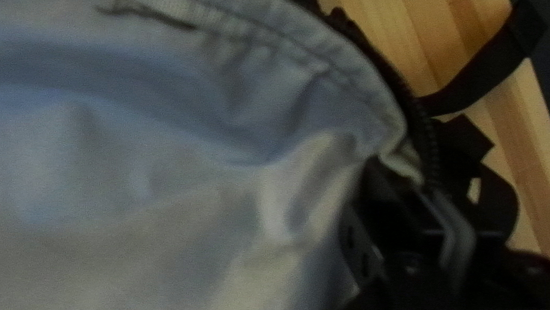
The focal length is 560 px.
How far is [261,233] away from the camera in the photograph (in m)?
0.169

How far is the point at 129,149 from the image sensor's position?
163mm

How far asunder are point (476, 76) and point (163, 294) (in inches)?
12.37

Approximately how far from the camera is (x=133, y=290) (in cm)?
16.4

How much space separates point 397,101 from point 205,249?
7.0 cm

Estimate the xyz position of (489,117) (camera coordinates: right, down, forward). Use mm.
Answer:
(152, -26, 439)

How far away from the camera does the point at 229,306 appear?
0.552ft

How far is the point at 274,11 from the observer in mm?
154

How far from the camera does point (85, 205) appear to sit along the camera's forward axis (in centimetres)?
16.2

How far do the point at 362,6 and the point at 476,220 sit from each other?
26.3 cm

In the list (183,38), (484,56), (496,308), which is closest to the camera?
(496,308)

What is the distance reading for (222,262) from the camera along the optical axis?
169mm

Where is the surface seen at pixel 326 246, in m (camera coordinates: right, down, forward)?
(0.015, 0.027, 0.168)

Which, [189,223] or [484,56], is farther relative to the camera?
[484,56]

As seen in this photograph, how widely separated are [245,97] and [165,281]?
0.061 metres

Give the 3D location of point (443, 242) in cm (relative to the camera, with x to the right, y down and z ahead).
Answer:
(3.8, 2.0, 13.5)

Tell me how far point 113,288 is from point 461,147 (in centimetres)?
28.8

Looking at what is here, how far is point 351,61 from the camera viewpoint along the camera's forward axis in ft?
0.526

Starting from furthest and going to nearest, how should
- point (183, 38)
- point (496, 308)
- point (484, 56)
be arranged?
point (484, 56), point (183, 38), point (496, 308)

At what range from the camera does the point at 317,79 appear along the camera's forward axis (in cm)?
16.4

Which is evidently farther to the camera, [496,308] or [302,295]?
[302,295]

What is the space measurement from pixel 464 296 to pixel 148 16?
0.104 meters
